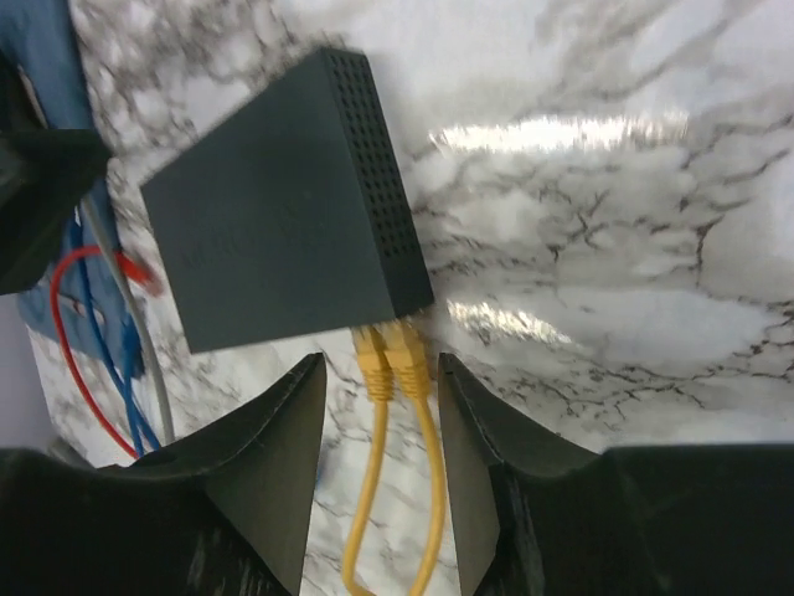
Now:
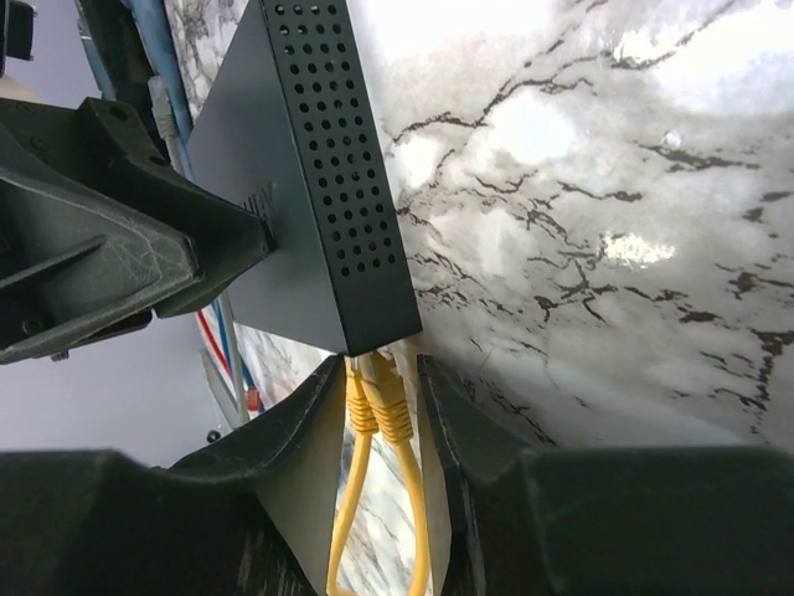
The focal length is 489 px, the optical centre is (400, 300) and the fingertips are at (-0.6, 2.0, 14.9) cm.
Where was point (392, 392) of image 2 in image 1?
[417, 354]
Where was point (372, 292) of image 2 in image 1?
[403, 270]
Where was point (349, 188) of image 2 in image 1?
[383, 191]
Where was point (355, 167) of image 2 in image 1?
[385, 176]
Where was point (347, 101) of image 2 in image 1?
[376, 129]
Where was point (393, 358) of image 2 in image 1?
[412, 327]
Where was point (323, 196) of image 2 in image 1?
[369, 195]
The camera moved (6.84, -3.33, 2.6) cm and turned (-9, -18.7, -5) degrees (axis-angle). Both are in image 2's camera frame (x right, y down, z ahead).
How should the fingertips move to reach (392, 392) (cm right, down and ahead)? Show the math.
Match in image 1: (417, 354)
Lens distortion: small
With the camera's turn undone = (417, 354) rotated by (9, 18.7, 5) degrees = (582, 286)
Disparity in x = 582 - 392 = 190 px
Pixels from centre = 582 - 400 = 182 px
Depth = (focal length * move right - pixels from centre * move ahead) / disparity = (489 * 6.84 - 182 * 2.6) / 190 = (3344.76 - 473.2) / 190 = 2871.56 / 190 = 15.1 cm
Right of the camera = (x - centre x) * depth / focal length = (392 - 400) * 15.1 / 489 = -0.2 cm
Down from the camera = (y - centre y) * depth / focal length = (392 - 300) * 15.1 / 489 = 2.8 cm
From the fingertips = (right, down, depth) - fingertips = (-0.2, 2.8, 15.1) - (-0.6, 2.0, 14.9) = (0.4, 0.8, 0.2) cm
Between the fingers? yes
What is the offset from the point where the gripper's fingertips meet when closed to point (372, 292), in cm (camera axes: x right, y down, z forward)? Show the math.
Match in image 1: (403, 270)
Lens distortion: small
With the camera's turn undone = (403, 270) rotated by (9, 18.7, 5) degrees = (578, 195)
Disparity in x = 578 - 372 = 206 px
Pixels from centre = 578 - 400 = 178 px
Depth = (focal length * move right - pixels from centre * move ahead) / disparity = (489 * 6.84 - 178 * 2.6) / 206 = (3344.76 - 462.8) / 206 = 2881.96 / 206 = 14.0 cm
Right of the camera = (x - centre x) * depth / focal length = (372 - 400) * 14.0 / 489 = -0.8 cm
Down from the camera = (y - centre y) * depth / focal length = (292 - 300) * 14.0 / 489 = -0.2 cm
From the fingertips = (right, down, depth) - fingertips = (-0.8, -0.2, 14.0) - (-0.6, 2.0, 14.9) = (-0.2, -2.2, -0.9) cm
Between the fingers? no
